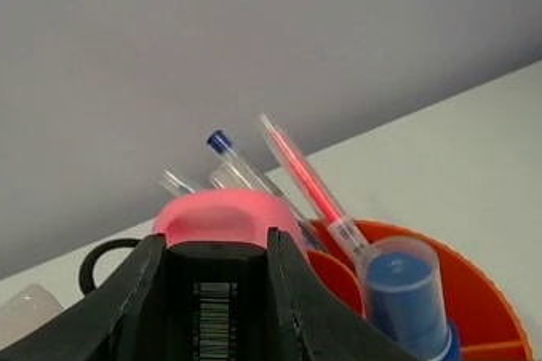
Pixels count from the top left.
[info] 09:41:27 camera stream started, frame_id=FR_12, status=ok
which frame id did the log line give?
FR_12
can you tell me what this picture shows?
a dark gripper is up close to a pink object by an orange organizer holding pens and a blue item with a clear cap, on a white surface against a grey wall.
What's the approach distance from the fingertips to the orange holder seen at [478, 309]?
~1.4 cm
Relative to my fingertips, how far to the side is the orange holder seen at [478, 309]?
8.2 cm right
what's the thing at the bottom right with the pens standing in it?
it's a round orange desk organizer with separate compartments.
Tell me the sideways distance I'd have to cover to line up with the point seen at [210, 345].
0.1 cm left
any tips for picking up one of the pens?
grip it near the top and lift gently.
